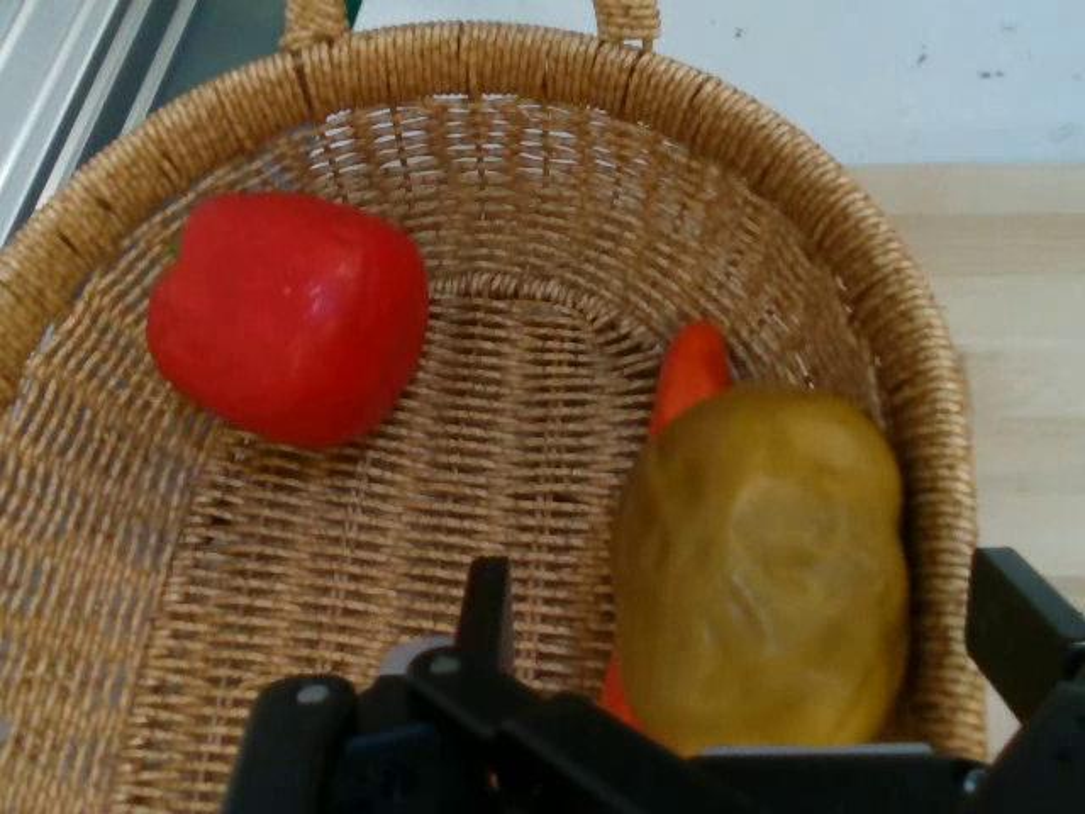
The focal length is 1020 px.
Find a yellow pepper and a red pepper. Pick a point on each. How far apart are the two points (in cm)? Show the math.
Yellow pepper: at (762, 568), depth ≈ 21.5 cm
Red pepper: at (285, 312), depth ≈ 27.4 cm
Offset across the image ≈ 12.9 cm
Depth offset = 27.4 - 21.5 = 5.9 cm
Total distance = √(offset across the image² + depth offset²) = √(12.9² + 5.9²) = 14.2 cm
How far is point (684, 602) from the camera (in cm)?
21.6
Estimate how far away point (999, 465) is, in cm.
30.9
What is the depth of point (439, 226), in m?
0.350
